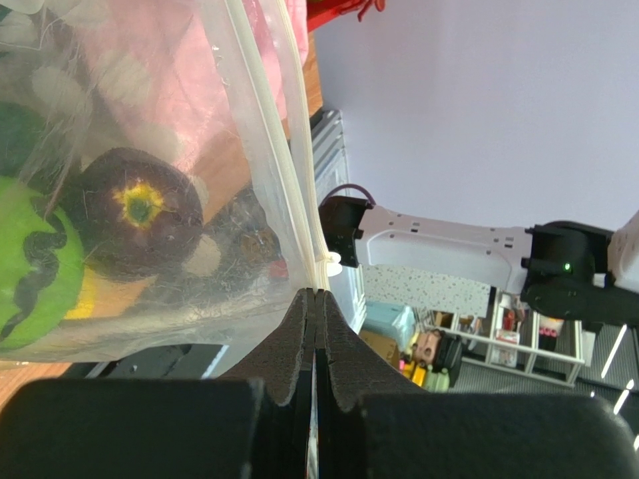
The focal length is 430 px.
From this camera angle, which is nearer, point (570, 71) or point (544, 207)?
point (570, 71)

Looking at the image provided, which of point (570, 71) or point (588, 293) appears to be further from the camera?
point (570, 71)

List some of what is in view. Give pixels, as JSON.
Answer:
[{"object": "pale zipper strip", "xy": [277, 150]}]

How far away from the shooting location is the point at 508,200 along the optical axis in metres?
0.797

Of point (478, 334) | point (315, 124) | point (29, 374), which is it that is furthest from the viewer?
point (478, 334)

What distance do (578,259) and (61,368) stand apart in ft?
1.616

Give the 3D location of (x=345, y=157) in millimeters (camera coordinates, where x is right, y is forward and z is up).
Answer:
(53, 879, 166)

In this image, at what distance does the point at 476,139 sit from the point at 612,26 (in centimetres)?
23.7

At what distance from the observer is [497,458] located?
30 millimetres

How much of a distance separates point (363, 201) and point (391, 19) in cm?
32.6

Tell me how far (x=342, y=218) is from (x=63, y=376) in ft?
1.102

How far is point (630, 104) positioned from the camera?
0.624 metres

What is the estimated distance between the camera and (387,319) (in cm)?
367.6

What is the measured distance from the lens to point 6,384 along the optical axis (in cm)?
30.9

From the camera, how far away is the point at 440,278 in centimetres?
279.9

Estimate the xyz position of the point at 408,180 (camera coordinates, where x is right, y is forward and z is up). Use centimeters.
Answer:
(17.5, 85.4, 11.6)

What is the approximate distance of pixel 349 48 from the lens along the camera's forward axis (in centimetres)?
73.2

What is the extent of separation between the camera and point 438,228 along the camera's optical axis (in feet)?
1.654
